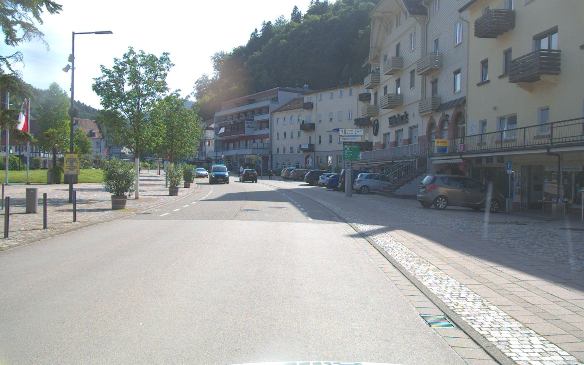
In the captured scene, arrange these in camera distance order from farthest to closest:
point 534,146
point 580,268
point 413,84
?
point 413,84
point 534,146
point 580,268

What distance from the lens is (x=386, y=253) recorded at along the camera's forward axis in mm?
10079

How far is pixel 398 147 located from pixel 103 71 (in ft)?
79.8

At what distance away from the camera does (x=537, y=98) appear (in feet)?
83.8

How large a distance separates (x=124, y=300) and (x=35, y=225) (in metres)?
9.01

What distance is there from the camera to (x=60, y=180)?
1582 inches

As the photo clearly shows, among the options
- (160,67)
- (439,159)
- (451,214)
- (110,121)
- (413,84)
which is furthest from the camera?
(413,84)

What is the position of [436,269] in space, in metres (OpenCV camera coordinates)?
(2.41, 1.49, 8.51)

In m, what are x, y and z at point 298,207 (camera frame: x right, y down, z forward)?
(0.09, 1.18, 21.64)

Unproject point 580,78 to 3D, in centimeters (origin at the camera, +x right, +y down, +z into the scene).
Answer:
(1290, -440, 2232)

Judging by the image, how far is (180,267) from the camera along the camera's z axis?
7.90 metres

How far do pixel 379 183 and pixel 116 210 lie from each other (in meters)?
22.4

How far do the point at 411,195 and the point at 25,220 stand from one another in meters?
24.3

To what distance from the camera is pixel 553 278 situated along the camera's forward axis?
755 cm

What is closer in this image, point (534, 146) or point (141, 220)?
point (141, 220)

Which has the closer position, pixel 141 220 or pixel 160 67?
pixel 141 220

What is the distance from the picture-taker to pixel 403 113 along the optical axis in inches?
1835

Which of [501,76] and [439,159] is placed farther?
[439,159]

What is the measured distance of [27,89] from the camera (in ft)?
48.0

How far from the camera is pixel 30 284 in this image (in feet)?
22.3

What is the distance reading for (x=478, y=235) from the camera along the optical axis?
41.9 feet

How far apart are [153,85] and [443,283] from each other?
65.0 feet

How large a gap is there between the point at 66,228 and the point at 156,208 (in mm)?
7088
